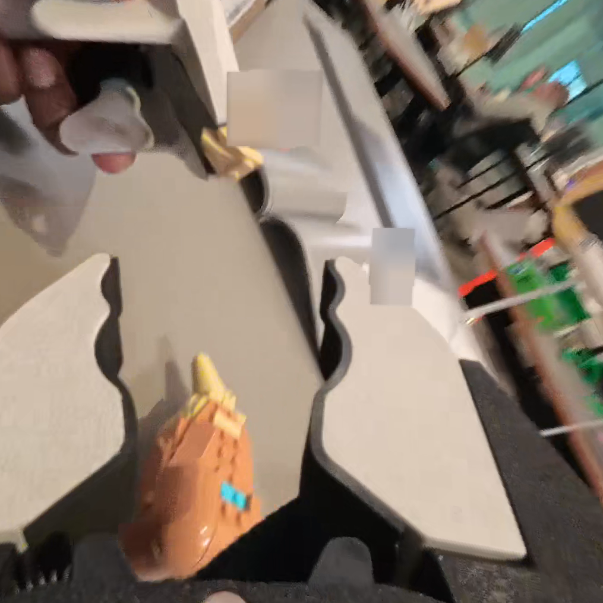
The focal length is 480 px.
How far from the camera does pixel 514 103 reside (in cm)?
373.4

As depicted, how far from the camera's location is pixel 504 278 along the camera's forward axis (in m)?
1.770

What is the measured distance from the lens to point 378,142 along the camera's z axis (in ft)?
2.485

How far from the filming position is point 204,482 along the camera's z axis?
6.82 inches

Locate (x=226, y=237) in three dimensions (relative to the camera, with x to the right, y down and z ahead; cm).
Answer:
(-5.6, -4.6, 33.4)

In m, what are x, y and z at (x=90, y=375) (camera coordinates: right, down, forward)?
(-0.038, 0.013, 0.081)

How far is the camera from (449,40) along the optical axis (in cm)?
499.3

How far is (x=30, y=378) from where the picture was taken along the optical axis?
0.078m

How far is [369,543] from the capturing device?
0.071 metres

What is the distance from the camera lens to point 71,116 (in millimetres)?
182

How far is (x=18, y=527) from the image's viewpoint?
0.188ft
